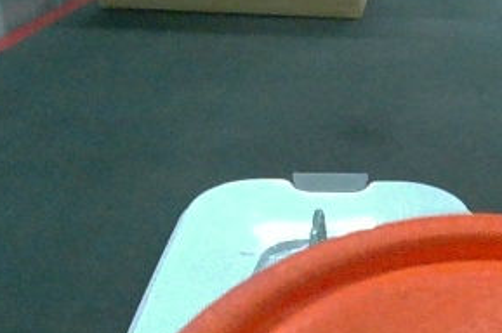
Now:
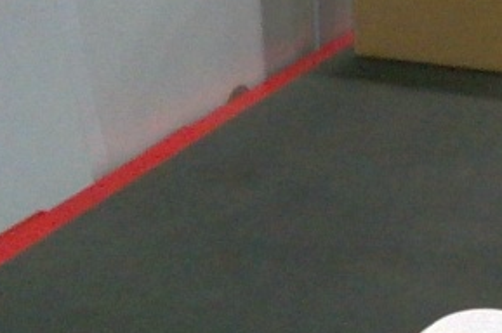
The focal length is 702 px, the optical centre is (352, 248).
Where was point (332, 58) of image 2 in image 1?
[75, 12]
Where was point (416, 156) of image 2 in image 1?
[169, 84]
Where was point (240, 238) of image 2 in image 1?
[0, 163]
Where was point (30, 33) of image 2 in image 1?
out of view
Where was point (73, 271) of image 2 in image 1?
out of view
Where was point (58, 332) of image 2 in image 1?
out of view
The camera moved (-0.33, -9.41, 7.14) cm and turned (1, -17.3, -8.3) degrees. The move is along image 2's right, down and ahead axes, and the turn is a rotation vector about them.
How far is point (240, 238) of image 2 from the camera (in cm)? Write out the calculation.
In image 1: (0, 163)
Lens distortion: small
Without the rotation = (0, 163) rotated by (-1, 17.3, 8.3) degrees = (250, 152)
Disparity in y = 152 - 238 = -86 px
Pixels from centre = 152 - 248 = -96 px
Depth = (focal length * move down - pixels from centre * move ahead) / disparity = (702 * (-9.41) - (-96) * 7.14) / (-86) = (-6605.82 - (-685.44)) / (-86) = -5920.38 / (-86) = 68.8 cm
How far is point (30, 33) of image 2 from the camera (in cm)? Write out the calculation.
In image 1: out of view, so can't triangulate
Estimated depth: about 70.7 cm
